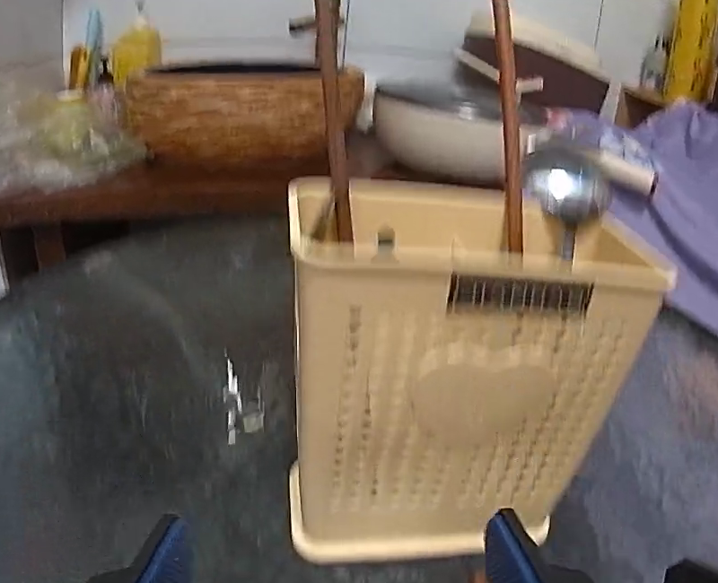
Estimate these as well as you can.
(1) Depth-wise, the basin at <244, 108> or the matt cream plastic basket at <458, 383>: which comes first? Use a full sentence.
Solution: Of the matt cream plastic basket at <458, 383> and the basin at <244, 108>, the one nearer the lens is the matt cream plastic basket.
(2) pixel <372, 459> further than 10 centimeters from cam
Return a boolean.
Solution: True
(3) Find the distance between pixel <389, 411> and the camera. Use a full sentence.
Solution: As far as I can tell, pixel <389, 411> is 19.8 centimeters from the camera.
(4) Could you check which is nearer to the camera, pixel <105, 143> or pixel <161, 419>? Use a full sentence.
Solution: Of the two, pixel <105, 143> and pixel <161, 419>, the one nearest the camera is pixel <161, 419>.
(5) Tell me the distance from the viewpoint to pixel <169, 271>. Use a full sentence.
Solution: Pixel <169, 271> sits 49.5 centimeters from the camera.
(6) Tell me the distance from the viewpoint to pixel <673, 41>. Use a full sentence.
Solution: From the lens, pixel <673, 41> is about 106.1 centimeters away.
